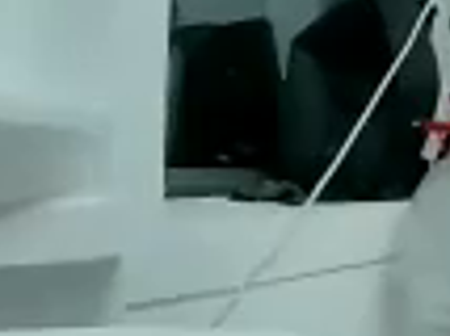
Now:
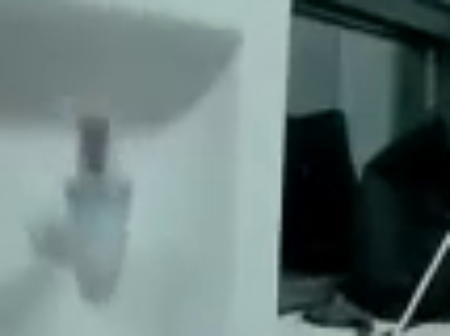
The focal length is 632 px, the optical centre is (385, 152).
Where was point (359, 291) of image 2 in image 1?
[287, 170]
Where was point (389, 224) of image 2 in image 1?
[316, 102]
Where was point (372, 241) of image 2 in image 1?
[299, 120]
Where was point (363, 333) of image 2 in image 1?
[290, 198]
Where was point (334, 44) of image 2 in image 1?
out of view
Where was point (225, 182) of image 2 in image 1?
out of view
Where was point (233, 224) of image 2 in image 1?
out of view
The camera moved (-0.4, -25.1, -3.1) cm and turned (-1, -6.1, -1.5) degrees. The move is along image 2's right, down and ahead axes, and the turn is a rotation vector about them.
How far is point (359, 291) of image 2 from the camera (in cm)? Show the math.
In image 1: (287, 170)
Lens distortion: small
Without the rotation = (287, 170) rotated by (1, 6.1, 1.5) degrees = (355, 157)
Parallax in y = 157 - 291 = -134 px
Pixels from centre = 157 - 152 = 5 px
Depth = (focal length * move down - pixels from centre * move ahead) / parallax = (632 * (-25.1) - 5 * (-3.1)) / (-134) = (-15863.2 - (-15.5)) / (-134) = -15847.7 / (-134) = 118.3 cm
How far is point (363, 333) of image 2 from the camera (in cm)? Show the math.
In image 1: (290, 198)
Lens distortion: too large to triangulate
Depth ~ 108.1 cm
